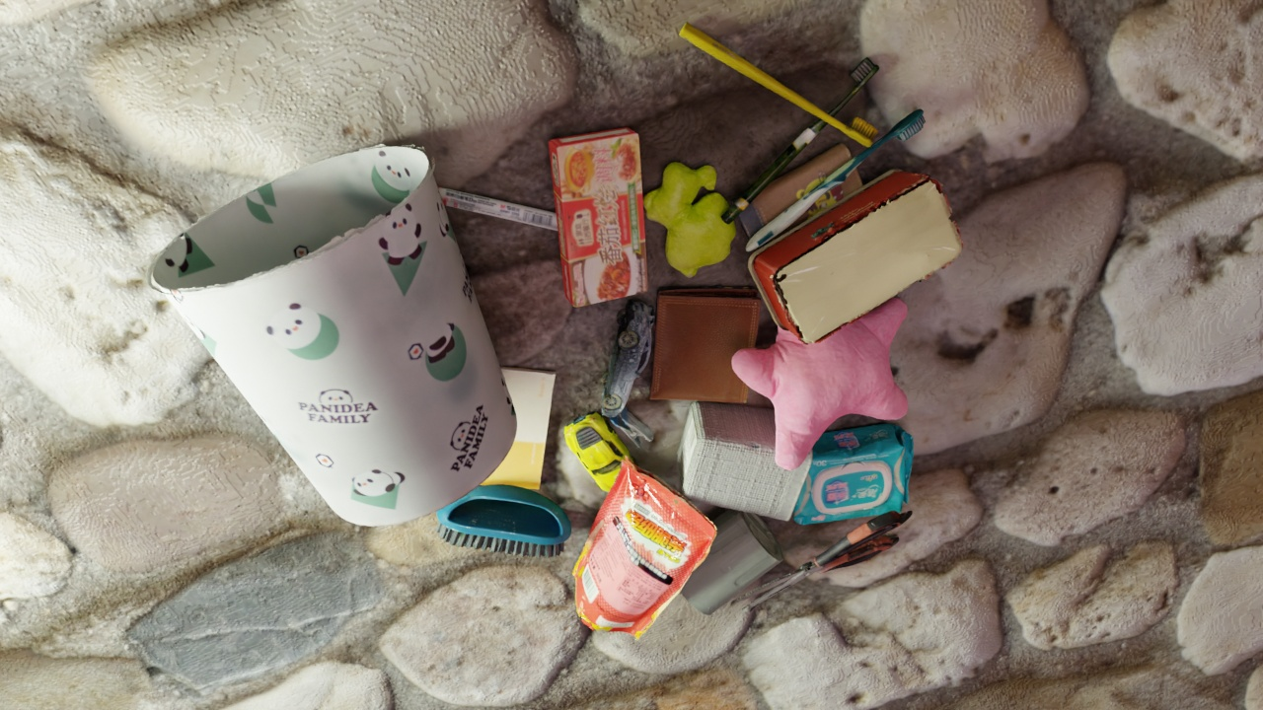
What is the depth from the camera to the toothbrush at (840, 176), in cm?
79.8
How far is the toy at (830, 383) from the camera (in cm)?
87.3
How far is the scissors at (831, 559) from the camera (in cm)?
100.1
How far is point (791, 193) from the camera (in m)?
0.815
